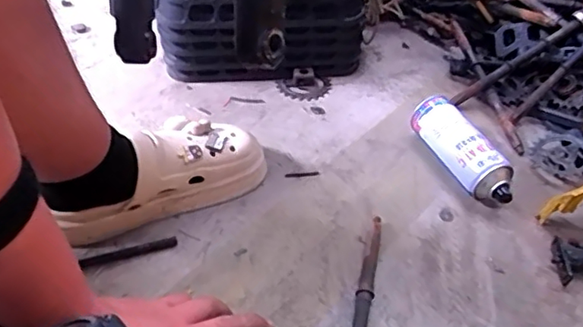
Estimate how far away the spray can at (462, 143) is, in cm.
79.3
